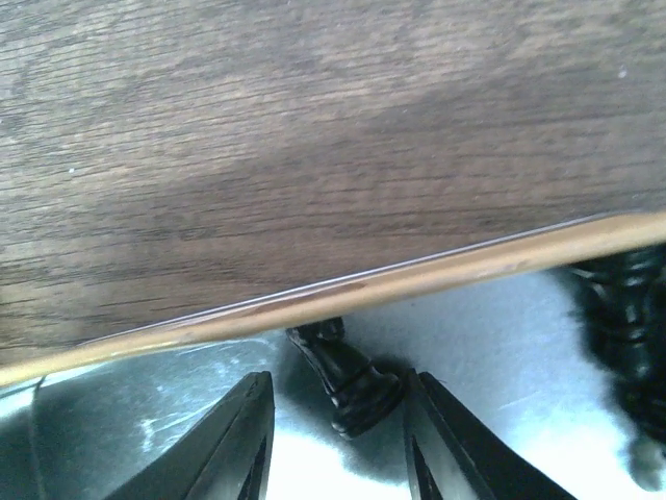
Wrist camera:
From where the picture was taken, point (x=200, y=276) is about 11 cm away.
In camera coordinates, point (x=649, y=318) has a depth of 9 cm.
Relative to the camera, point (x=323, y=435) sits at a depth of 10 cm.
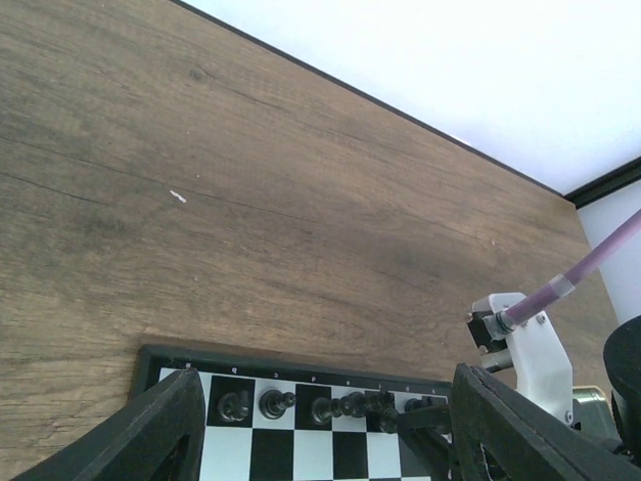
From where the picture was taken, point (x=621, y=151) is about 72 cm away.
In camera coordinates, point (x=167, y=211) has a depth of 32 cm.
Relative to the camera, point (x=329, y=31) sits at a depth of 50 cm.
